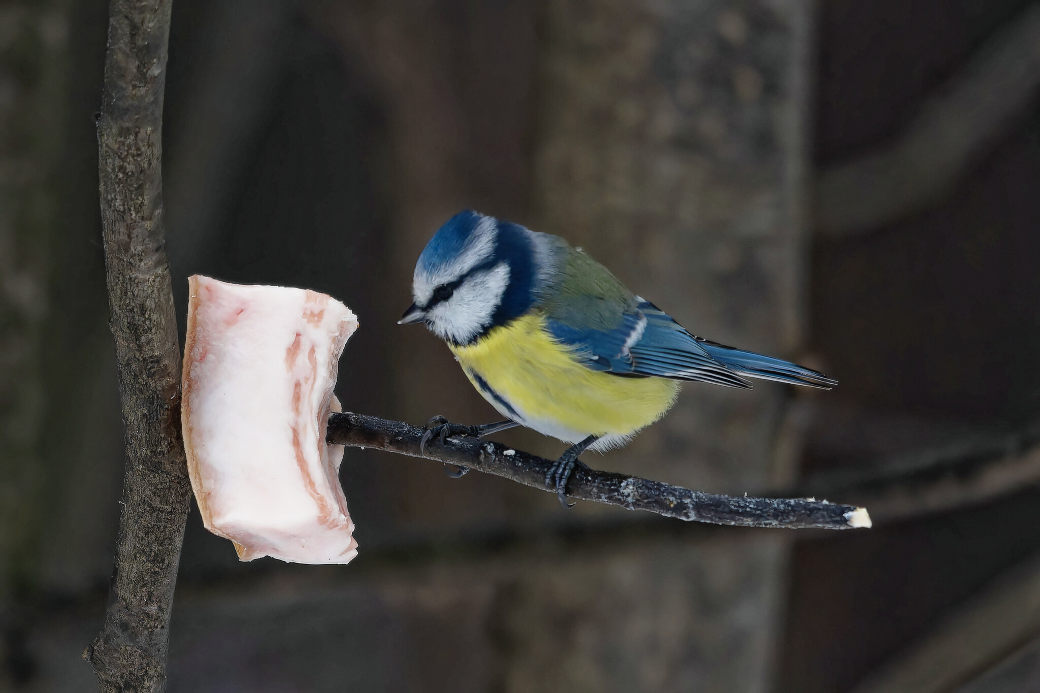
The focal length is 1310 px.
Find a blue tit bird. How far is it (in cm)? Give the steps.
Pixel: (564, 339)
Edges: (414, 279), (826, 389)
Span in pixels = sqrt((826 - 414)^2 + (389 - 279)^2) = 426 px
True span ≈ 12.4 cm
Depth = focal length * true span / span in pixels = 1310 * 12.4 / 426 = 38.1 cm
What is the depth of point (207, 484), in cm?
27.2
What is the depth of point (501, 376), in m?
0.378
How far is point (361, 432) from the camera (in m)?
0.304
